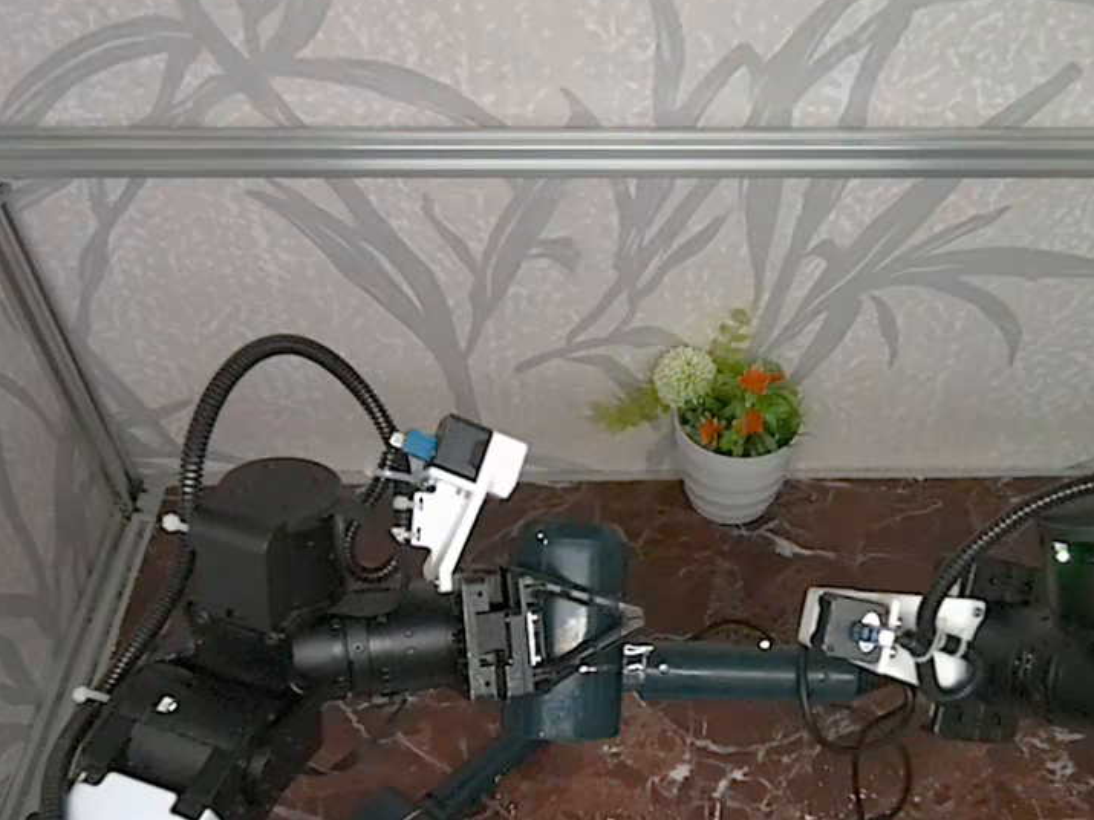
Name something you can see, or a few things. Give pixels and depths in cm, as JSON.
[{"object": "white pot artificial flowers", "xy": [736, 419], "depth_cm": 107.7}]
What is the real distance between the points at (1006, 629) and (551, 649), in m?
0.235
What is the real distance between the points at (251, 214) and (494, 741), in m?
0.528
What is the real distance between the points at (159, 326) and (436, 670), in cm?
71.4
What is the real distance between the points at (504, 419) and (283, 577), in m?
0.719
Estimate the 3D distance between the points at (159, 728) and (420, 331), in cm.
70.4
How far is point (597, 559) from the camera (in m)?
0.611
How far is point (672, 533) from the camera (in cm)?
118.5
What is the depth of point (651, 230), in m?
1.045
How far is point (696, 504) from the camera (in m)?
1.186
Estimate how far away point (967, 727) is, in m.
0.609
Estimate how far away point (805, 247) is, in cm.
105.9
